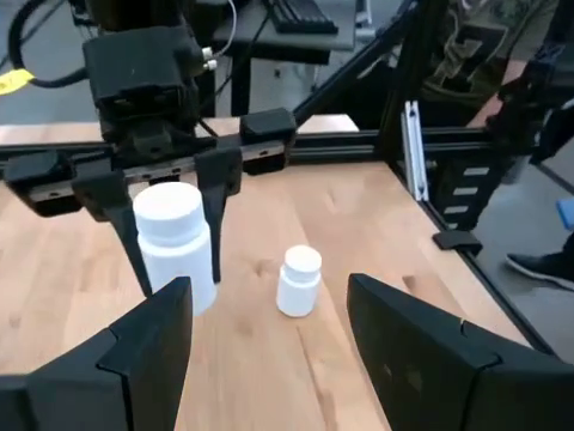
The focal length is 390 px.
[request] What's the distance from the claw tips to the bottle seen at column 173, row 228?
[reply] It's 0.091 m.
